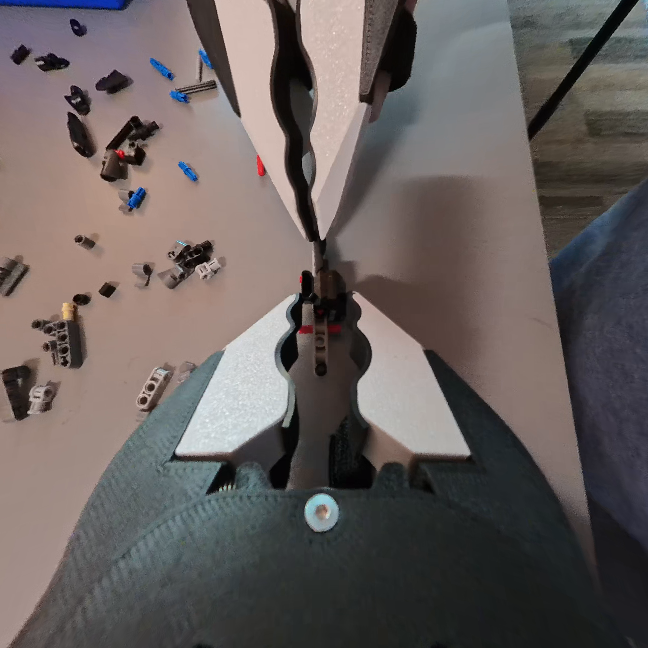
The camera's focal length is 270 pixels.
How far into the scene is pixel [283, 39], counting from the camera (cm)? 11.0 centimetres.
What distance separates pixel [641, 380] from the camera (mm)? 123 millimetres.
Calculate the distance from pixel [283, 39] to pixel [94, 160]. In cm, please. 18.1 centimetres.
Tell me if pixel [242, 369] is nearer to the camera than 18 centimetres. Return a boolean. True
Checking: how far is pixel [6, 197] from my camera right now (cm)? 20.0 centimetres.
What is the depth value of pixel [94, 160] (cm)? 20.3 centimetres.
